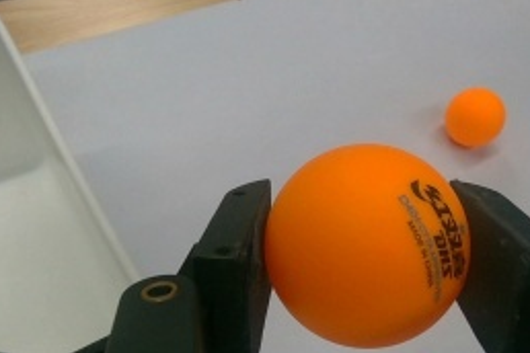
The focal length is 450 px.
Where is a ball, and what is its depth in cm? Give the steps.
Location: (475, 107)
Endpoints: (446, 118), (504, 118)
Apparent span = 504 − 446 = 58 px
True span ≈ 3.7 cm
Depth = focal length × true span / apparent span = 450 × 3.7 / 58 = 28.7 cm
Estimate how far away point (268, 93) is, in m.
0.323
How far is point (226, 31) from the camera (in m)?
0.356
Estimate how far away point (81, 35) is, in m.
0.361
